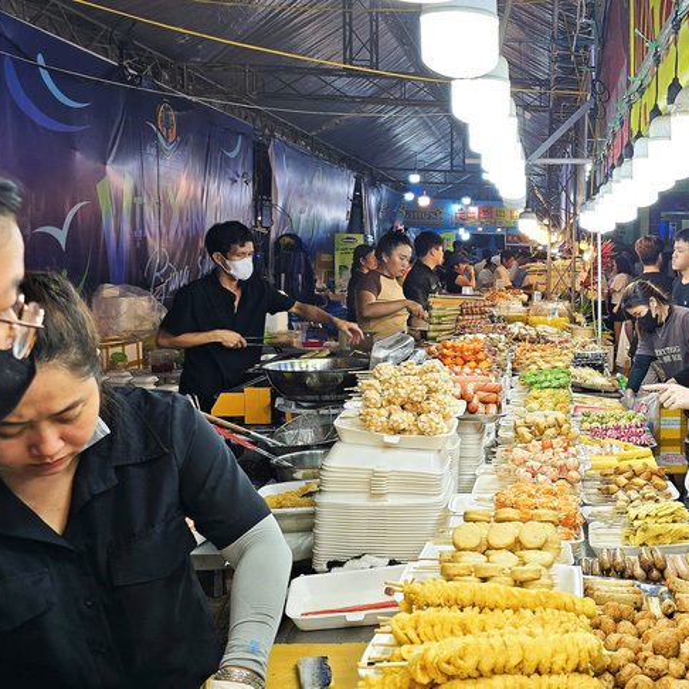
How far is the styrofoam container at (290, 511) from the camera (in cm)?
343.9
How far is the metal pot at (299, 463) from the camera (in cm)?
380.5
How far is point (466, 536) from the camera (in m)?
3.01
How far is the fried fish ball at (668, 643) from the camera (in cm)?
251.0
